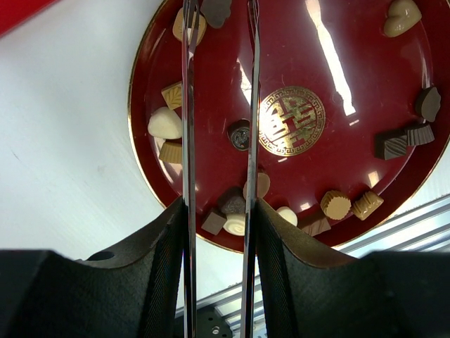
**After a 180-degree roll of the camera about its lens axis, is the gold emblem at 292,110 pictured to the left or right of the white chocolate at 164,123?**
left

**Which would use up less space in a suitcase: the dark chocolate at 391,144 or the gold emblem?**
the dark chocolate

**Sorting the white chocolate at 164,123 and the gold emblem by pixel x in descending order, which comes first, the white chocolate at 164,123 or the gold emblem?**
the gold emblem

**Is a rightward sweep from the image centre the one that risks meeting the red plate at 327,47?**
yes

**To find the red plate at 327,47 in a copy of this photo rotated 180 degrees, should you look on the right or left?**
left

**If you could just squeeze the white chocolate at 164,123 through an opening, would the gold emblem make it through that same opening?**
no

